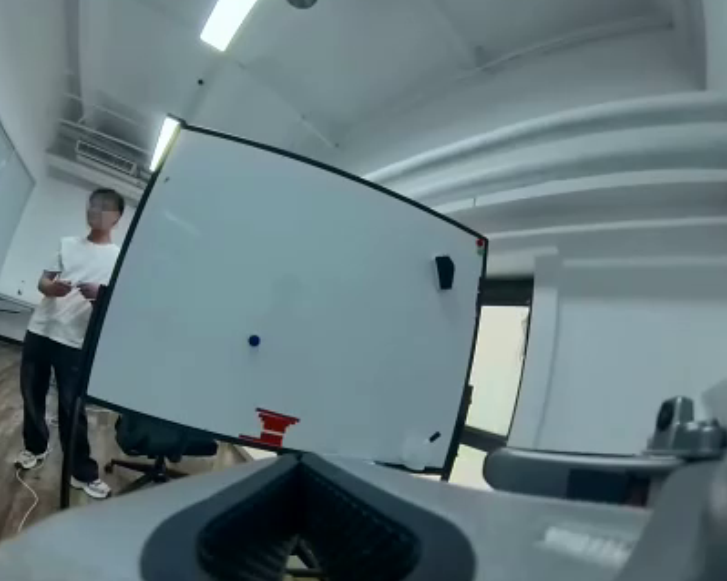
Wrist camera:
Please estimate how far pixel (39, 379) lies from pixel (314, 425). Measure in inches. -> Roughly 64.0 inches.
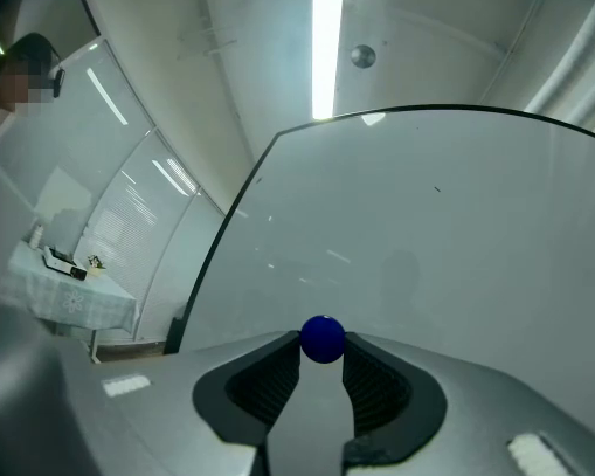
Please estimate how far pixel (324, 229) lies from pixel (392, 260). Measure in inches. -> Roughly 4.3 inches.
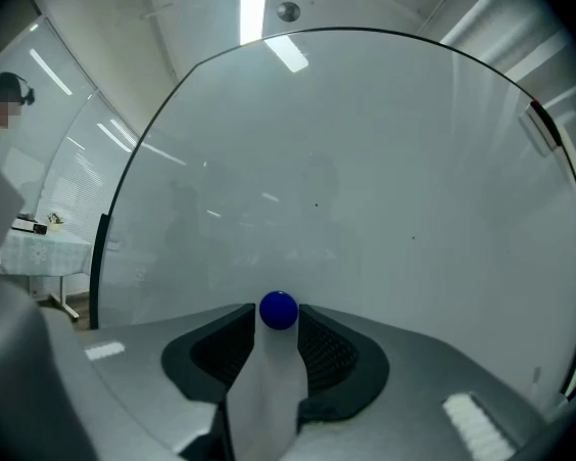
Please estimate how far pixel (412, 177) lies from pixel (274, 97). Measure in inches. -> Roughly 7.6 inches.
